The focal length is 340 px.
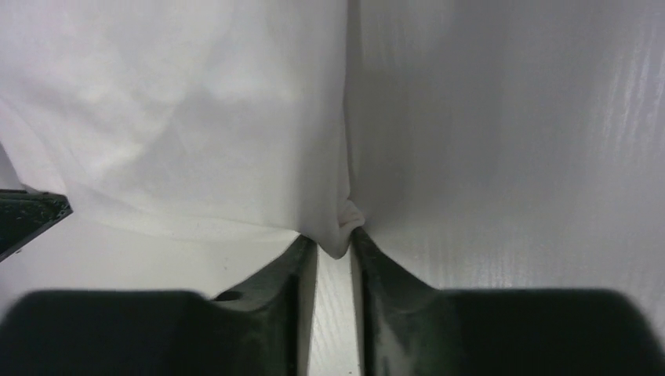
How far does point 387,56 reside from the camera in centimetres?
11.0

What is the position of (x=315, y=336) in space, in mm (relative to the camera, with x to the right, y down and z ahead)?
(-12, 85, 199)

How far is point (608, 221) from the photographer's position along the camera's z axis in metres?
0.108

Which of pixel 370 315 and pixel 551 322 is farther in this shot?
pixel 370 315

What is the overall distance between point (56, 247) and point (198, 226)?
181mm

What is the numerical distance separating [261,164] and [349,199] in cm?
4.5

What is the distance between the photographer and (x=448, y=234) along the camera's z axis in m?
0.133

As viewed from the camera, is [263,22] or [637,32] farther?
[263,22]

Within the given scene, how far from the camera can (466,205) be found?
12.4cm

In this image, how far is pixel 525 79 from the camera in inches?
3.89

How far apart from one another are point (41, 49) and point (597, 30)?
240 millimetres

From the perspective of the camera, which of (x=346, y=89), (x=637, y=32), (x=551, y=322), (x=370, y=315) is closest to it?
(x=551, y=322)

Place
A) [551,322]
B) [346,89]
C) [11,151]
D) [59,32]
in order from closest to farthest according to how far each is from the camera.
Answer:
[551,322], [346,89], [59,32], [11,151]

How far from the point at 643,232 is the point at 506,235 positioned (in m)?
0.039

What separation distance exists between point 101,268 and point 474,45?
29.8cm

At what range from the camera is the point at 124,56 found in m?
0.157

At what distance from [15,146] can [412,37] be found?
262 mm

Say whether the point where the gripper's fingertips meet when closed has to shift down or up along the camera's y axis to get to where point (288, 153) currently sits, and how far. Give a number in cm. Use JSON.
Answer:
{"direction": "up", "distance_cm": 3.5}

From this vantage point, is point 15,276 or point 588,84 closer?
point 588,84

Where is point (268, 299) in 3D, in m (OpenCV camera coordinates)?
(-0.014, 0.022, 0.070)

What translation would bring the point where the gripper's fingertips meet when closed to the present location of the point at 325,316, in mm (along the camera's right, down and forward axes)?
(-5, 51, 37)

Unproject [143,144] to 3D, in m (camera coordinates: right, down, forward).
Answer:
(-0.103, -0.025, 0.180)

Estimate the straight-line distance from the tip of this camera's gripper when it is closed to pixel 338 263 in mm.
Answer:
22

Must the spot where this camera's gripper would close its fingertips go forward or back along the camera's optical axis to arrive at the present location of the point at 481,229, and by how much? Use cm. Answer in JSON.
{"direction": "back", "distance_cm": 2.3}

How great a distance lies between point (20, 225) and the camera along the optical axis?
8.61 inches

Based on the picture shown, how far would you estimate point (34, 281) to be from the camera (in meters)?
0.337

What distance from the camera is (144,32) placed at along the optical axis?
0.145 metres
